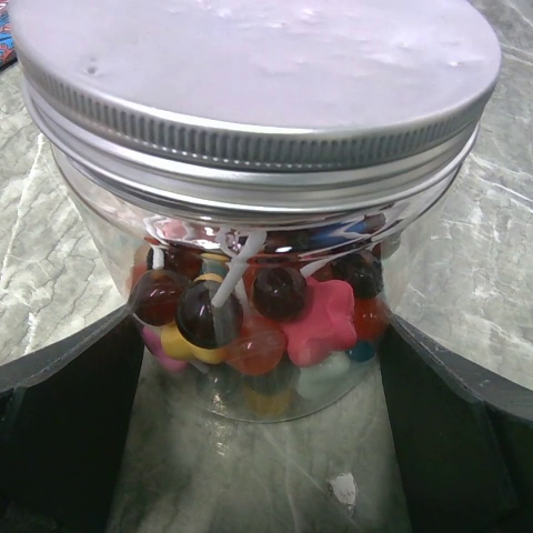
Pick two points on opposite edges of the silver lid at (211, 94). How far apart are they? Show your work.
True span ~ 6.8 cm
Endpoints: (27, 94), (490, 94)
Span in pixels = 490 - 27 = 463 px
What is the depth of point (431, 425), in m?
0.099
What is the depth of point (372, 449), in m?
0.132
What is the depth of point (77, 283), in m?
0.163
